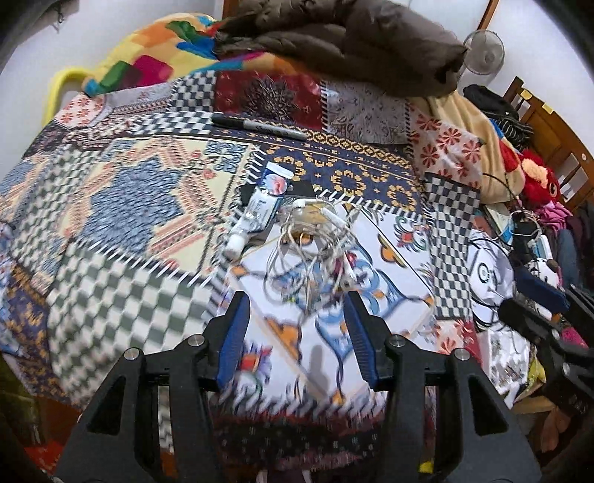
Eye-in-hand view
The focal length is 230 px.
How far away from the viewer does the surface at <286, 219> sit? No need to be exact.
8 inches
Which is more close to camera, the surface at <365, 425> or the surface at <128, 181>?
the surface at <365, 425>
What is the depth value of the surface at <461, 173>? No need to be exact.
12 inches
Is the surface at <271, 242> more than 10 inches from where the picture was taken?
no
